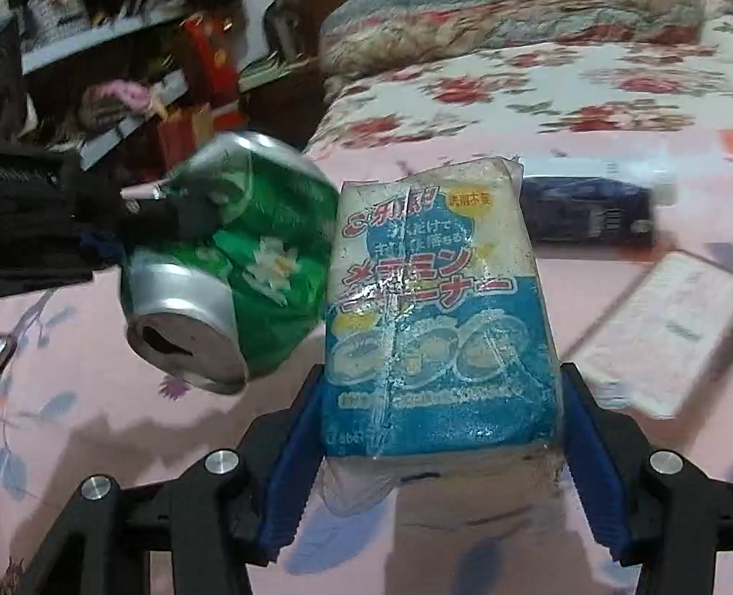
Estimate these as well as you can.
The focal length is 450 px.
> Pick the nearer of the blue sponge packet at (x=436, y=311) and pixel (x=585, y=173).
blue sponge packet at (x=436, y=311)
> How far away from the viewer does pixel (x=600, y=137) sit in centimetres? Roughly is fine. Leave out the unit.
42
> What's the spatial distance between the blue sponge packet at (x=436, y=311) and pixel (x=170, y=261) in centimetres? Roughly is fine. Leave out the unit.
10
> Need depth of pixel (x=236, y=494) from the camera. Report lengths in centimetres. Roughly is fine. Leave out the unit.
7
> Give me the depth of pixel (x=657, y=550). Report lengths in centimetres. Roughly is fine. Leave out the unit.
5
